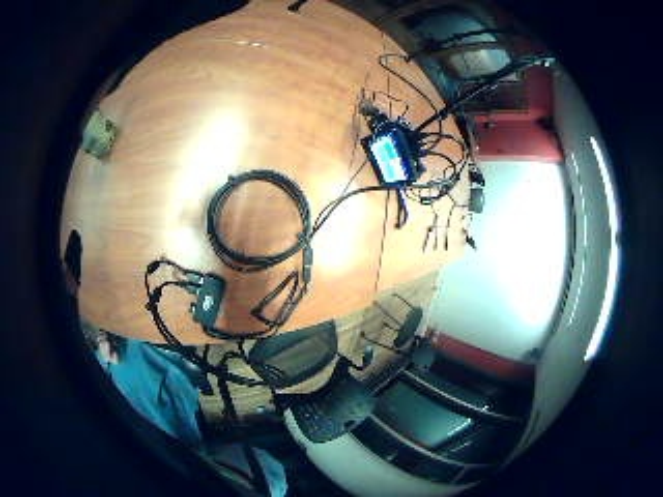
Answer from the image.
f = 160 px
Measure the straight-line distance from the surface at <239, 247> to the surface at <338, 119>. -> 33.9 cm
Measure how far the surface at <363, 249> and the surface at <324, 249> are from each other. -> 11.9 cm
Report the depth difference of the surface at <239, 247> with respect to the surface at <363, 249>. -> -17.3 cm
